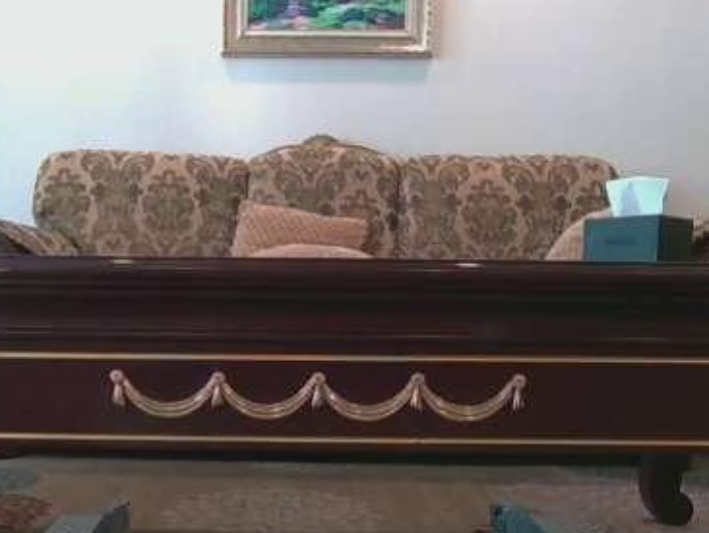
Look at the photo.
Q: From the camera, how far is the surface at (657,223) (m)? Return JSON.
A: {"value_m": 1.20}
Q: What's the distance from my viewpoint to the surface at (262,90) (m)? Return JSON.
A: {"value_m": 3.00}
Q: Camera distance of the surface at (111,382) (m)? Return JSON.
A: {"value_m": 0.81}
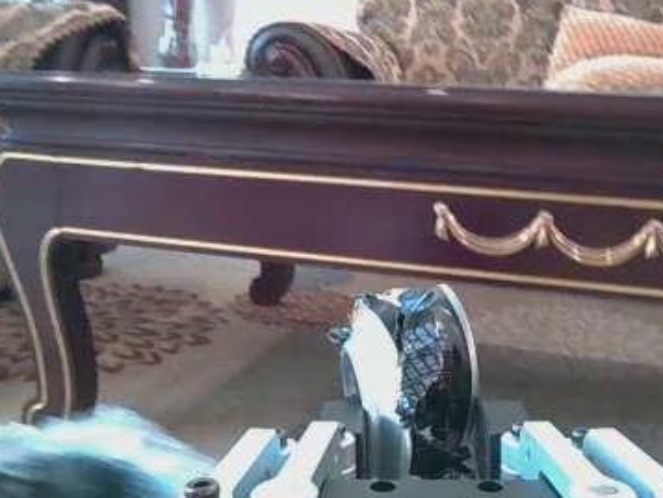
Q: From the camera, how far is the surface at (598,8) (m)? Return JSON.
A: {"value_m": 2.36}
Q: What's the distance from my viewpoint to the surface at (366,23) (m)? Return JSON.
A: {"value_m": 2.63}
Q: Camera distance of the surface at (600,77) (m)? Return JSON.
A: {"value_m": 1.85}
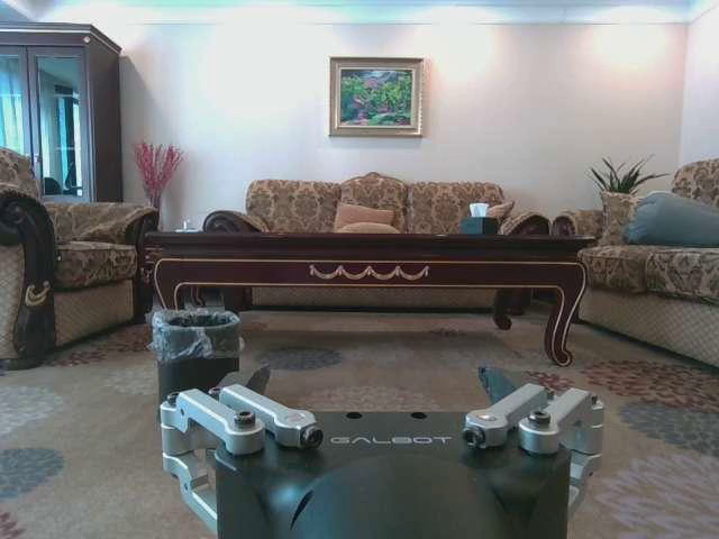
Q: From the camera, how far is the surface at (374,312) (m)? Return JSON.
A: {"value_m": 2.92}
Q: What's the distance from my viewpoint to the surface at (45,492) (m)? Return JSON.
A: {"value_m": 0.85}
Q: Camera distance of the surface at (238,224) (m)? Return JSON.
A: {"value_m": 2.94}
